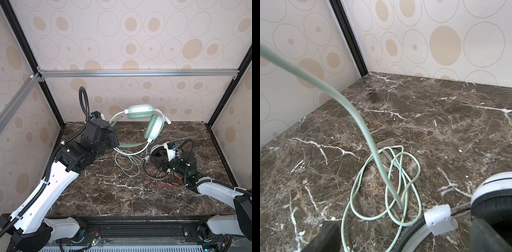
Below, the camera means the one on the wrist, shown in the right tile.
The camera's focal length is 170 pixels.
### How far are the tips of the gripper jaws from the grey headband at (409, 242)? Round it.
Roughly 15 centimetres.

